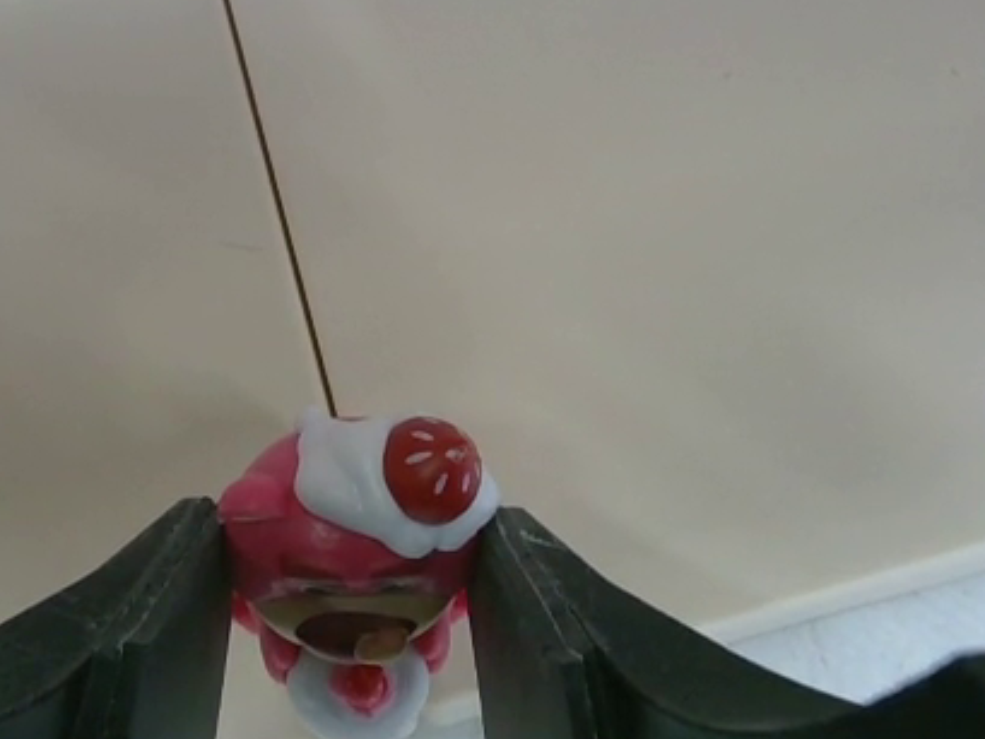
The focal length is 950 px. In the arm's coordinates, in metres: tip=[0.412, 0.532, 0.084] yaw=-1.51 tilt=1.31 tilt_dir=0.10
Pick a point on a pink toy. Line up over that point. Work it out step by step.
Pink toy: pixel (352, 523)
Spot straight below the gripper: (337, 481)
Gap right in the picture ≈ 0.005 m
Gap up in the picture ≈ -0.013 m
Picture right, in the arm's axes = (cos(yaw), sin(yaw)) = (cos(-1.51), sin(-1.51)) = (0.061, -0.998)
Picture up, in the arm's axes = (-sin(yaw), cos(yaw)) = (0.998, 0.061)
Move = gap right × picture right + gap up × picture up = 0.005 × (0.061, -0.998) + (-0.013) × (0.998, 0.061) = (-0.013, -0.006) m
New position = tip + move = (0.412, 0.532) + (-0.013, -0.006) = (0.399, 0.526) m
Distance to move = √((-0.013)² + (-0.006)²) = 0.014 m
Lined up before moving (within 0.02 m)? 0.014 < 0.02, so yes
